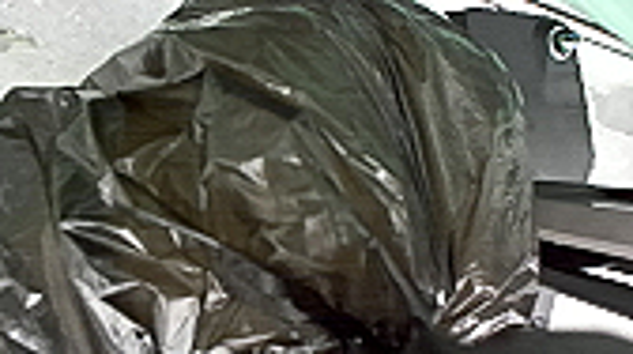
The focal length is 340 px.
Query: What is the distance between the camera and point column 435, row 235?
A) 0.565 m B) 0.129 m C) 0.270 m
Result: B)
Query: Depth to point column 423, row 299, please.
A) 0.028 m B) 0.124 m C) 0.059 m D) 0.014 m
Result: B)
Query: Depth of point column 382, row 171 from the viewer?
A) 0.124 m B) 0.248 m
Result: A)
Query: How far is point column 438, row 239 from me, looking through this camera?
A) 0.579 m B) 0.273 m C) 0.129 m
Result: C)
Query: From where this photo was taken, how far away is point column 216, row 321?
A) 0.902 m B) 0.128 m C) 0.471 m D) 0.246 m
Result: B)
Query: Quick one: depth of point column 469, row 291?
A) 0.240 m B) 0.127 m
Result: B)
